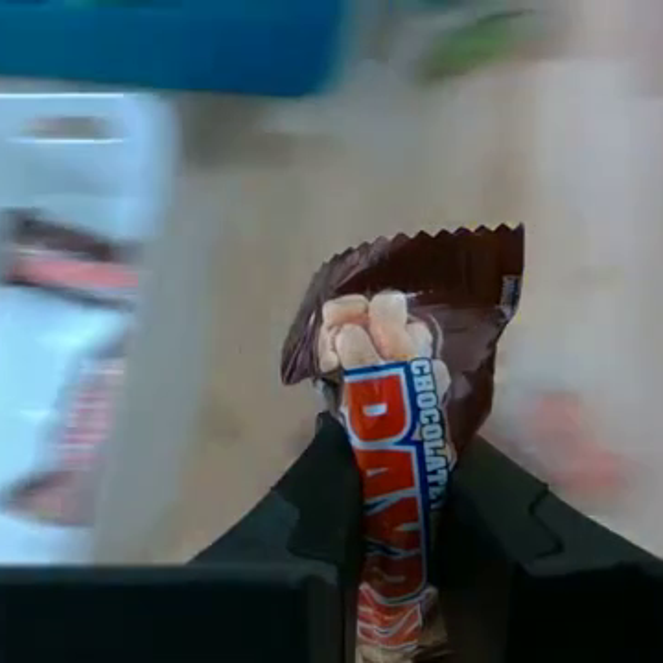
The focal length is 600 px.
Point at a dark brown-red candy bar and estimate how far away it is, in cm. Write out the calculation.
Pixel: (58, 258)
Endpoints: (58, 294), (74, 229)
Apparent size = √((74 - 58)² + (294 - 229)²) = 67 px
Real size ≈ 3.5 cm
Distance from the camera = focal length × real size / apparent size = 600 × 3.5 / 67 = 31.3 cm
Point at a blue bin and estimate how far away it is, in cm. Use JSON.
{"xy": [245, 46], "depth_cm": 27.7}
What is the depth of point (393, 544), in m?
0.082
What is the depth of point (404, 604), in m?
0.084
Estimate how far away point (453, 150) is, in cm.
29.0
